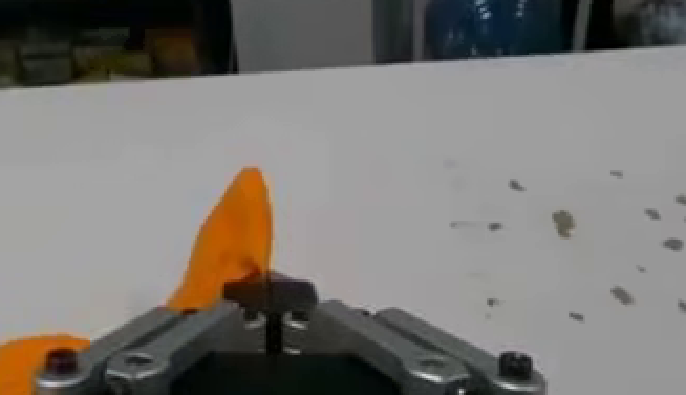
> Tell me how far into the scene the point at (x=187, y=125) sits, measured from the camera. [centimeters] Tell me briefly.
The point at (x=187, y=125) is at a depth of 39 cm.
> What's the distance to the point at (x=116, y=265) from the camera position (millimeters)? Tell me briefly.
From where the picture was taken, the point at (x=116, y=265) is about 308 mm away.
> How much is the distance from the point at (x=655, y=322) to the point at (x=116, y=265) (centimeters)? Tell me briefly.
The point at (x=116, y=265) lies at a distance from the point at (x=655, y=322) of about 22 cm.
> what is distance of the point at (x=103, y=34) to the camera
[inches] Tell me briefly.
The point at (x=103, y=34) is at a depth of 67 in.
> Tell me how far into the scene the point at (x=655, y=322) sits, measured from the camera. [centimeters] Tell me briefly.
The camera is separated from the point at (x=655, y=322) by 28 cm.
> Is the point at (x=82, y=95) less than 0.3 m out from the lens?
no
